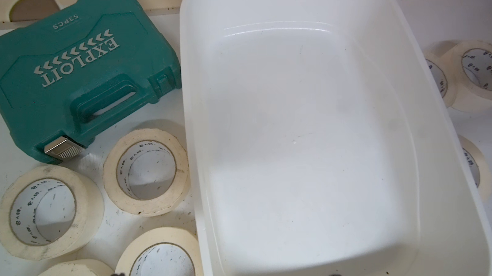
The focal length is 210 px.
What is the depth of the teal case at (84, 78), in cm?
30.7
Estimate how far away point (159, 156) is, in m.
0.323
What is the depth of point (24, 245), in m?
0.251
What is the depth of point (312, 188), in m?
0.319
